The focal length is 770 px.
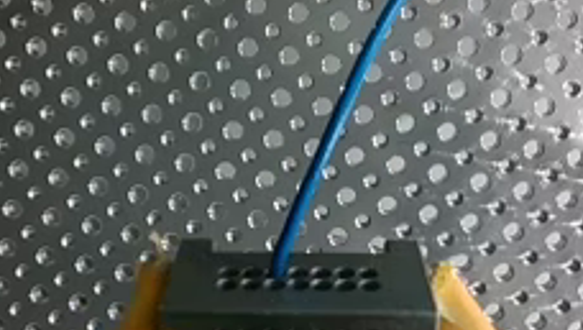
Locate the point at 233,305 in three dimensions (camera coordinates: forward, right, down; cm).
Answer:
(11.7, -0.9, 2.2)

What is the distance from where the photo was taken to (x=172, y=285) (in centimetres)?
12.3

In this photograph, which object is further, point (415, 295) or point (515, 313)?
point (515, 313)

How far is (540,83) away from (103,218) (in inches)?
8.57

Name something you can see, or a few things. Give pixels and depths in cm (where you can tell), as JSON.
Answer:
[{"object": "black connector", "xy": [297, 295], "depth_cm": 11.9}, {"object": "blue cable", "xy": [356, 93]}]

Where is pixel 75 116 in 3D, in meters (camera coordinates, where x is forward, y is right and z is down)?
(0.372, -0.105, -0.023)

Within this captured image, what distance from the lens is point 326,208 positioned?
37.2 cm

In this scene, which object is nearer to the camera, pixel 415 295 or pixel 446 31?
pixel 415 295

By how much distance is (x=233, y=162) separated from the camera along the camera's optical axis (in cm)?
37.0

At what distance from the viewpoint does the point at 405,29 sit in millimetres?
357

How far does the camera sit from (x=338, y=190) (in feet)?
1.21

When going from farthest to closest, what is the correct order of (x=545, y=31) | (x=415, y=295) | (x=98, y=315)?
(x=98, y=315) > (x=545, y=31) > (x=415, y=295)

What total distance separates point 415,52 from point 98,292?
19.5 centimetres

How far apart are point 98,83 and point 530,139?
0.679 feet

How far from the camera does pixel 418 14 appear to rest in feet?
1.17

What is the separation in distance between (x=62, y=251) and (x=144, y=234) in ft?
0.14

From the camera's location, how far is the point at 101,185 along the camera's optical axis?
37.7 centimetres

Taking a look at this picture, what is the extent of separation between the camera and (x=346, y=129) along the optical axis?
366 mm
